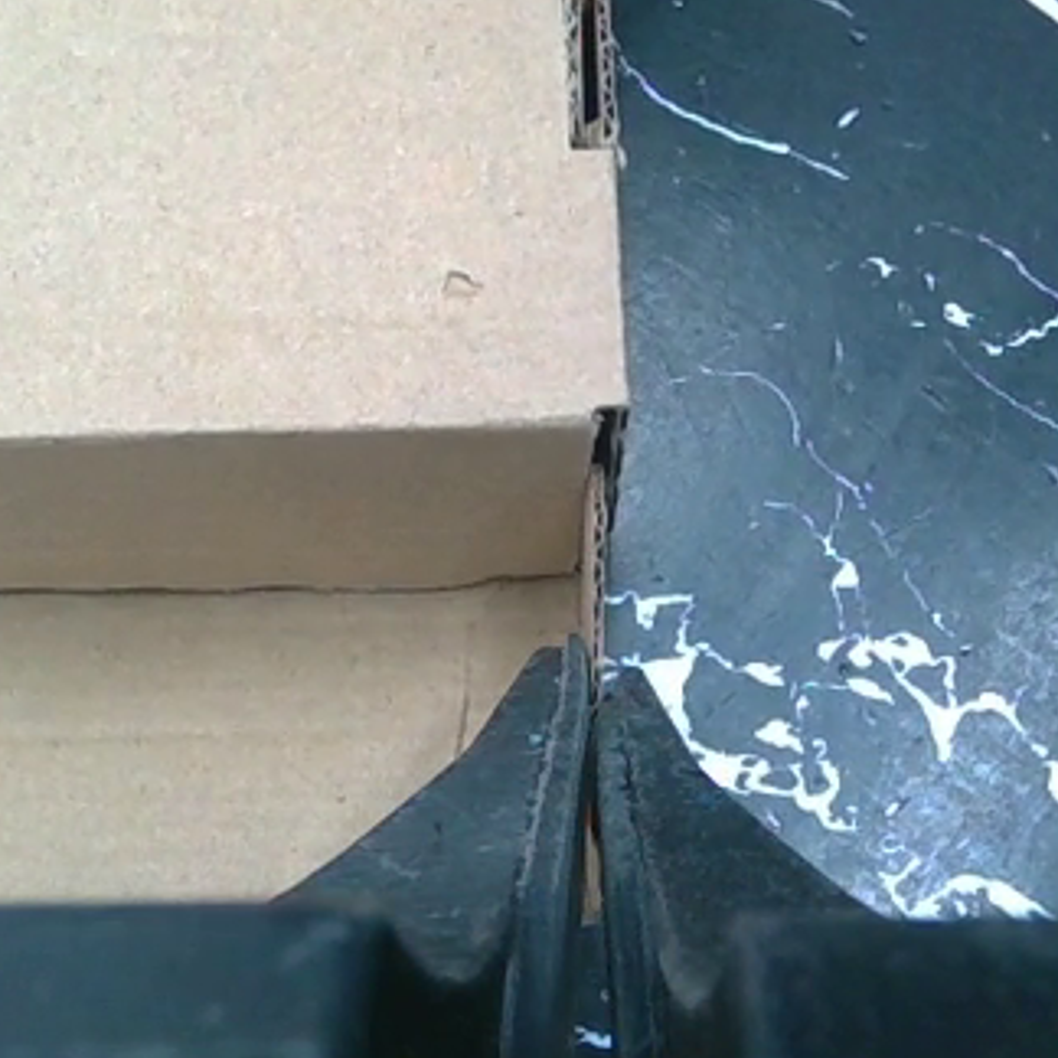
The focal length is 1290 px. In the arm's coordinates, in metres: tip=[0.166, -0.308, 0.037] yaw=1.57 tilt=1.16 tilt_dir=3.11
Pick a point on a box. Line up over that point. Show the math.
Box: at (102, 328)
Going straight down, the gripper lands at: (581, 726)
Gap right in the image ≈ -0.052 m
Gap up in the image ≈ 0.032 m
Image right, in the arm's axes = (cos(yaw), sin(yaw)) = (cos(1.57), sin(1.57)) = (0.001, 1.000)
Image up, in the arm's axes = (-sin(yaw), cos(yaw)) = (-1.000, 0.001)
Move = gap right · image right + gap up · image up = -0.052 · (0.001, 1.000) + 0.032 · (-1.000, 0.001) = (-0.032, -0.052) m
New position = tip + move = (0.166, -0.308) + (-0.032, -0.052) = (0.134, -0.360) m
Distance to move = √((-0.032)² + (-0.052)²) = 0.061 m
Already lined up (within 0.02 m)? 0.061 ≥ 0.02, so no
